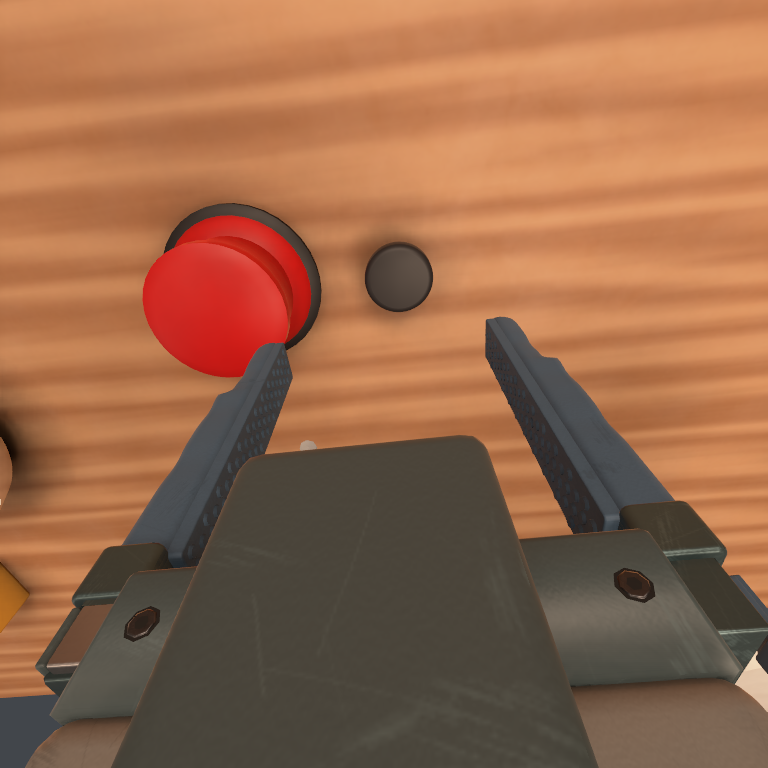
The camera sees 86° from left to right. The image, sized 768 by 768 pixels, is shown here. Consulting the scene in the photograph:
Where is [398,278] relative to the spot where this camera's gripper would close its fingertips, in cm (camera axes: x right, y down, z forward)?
(0.8, -5.2, 9.0)

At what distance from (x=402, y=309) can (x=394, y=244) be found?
0.04 metres

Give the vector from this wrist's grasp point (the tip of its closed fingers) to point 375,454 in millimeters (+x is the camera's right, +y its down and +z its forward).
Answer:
(-2, 23, -119)

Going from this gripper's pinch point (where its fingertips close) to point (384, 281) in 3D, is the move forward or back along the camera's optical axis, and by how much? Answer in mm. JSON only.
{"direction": "forward", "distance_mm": 91}

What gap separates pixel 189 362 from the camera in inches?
10.04

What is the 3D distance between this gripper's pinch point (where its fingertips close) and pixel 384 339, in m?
0.15

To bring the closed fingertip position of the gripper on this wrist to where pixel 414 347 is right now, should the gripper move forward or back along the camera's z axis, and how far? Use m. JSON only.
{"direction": "forward", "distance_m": 0.150}

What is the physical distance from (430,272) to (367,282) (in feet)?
0.13

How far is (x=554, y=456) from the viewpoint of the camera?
9.9 cm

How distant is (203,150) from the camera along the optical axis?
249 mm

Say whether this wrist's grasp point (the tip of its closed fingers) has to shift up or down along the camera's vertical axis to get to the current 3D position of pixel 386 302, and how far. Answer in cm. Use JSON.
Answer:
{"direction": "up", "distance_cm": 3.9}

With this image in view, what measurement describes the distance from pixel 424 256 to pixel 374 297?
4.0 centimetres

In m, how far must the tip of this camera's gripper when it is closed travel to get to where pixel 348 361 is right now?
0.16

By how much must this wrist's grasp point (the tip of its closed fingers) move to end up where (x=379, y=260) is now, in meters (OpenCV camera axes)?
(-0.003, -0.062, 0.084)

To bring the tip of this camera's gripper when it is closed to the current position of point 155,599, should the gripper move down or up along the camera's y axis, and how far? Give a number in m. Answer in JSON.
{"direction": "down", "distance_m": 0.046}

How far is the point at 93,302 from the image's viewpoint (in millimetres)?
297

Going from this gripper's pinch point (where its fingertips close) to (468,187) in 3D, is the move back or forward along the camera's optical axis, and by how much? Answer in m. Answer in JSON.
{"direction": "forward", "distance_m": 0.092}

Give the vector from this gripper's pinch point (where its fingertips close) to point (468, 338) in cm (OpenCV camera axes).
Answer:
(6.4, -2.1, 14.6)

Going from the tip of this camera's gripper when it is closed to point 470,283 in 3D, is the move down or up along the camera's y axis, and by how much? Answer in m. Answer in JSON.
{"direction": "up", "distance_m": 0.058}

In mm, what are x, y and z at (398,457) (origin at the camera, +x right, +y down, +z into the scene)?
(2, 9, 48)
